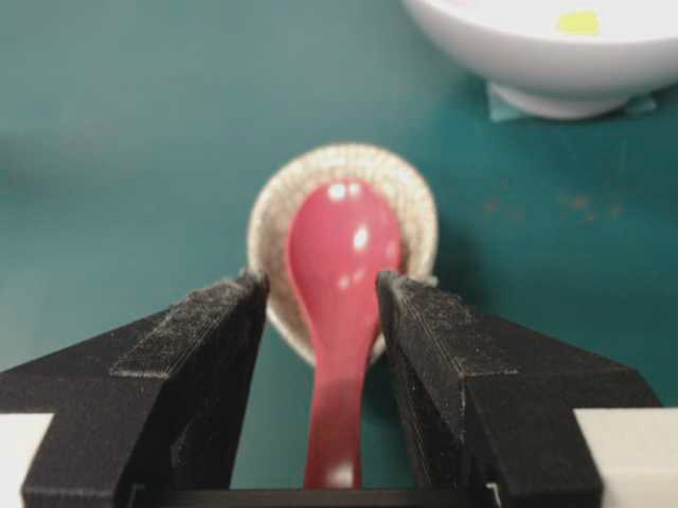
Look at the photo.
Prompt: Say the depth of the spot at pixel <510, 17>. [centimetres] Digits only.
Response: 30.8

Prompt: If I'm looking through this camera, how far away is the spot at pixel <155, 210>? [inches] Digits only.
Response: 11.2

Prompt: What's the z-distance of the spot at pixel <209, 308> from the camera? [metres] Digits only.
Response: 0.123

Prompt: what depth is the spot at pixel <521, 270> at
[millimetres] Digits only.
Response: 243

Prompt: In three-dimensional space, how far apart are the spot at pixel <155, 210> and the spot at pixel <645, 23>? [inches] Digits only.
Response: 8.6

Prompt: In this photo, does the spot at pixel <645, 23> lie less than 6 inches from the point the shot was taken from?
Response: No.

